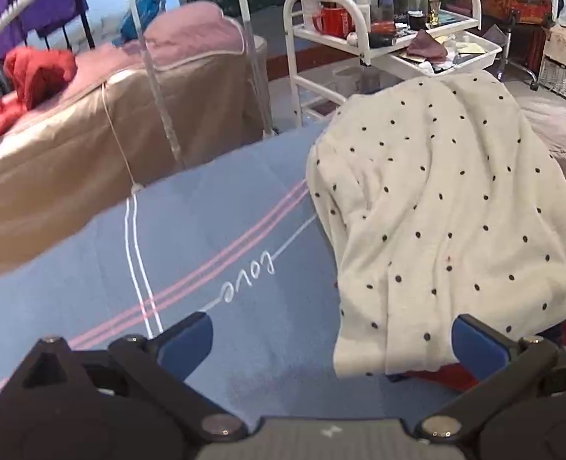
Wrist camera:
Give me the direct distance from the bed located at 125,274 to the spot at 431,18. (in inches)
40.6 inches.
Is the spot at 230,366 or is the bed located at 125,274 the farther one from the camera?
The bed located at 125,274.
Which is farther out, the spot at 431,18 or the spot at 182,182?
The spot at 431,18.
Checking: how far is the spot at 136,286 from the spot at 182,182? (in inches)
6.6 inches.
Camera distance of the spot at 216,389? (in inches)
13.5 inches.
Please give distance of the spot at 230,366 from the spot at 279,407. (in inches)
2.6 inches.
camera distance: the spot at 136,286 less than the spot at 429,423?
No.
